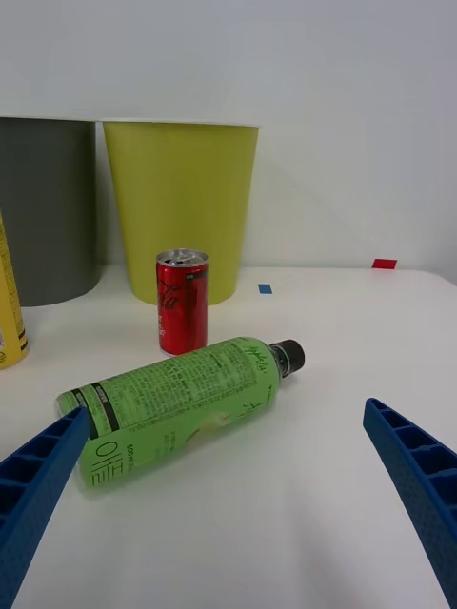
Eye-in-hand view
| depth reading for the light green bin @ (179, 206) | 17.1 in. |
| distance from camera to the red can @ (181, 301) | 14.3 in. |
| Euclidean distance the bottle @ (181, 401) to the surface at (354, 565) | 5.5 in. |
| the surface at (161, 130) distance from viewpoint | 15.2 in. |
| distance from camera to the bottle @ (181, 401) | 10.0 in. |
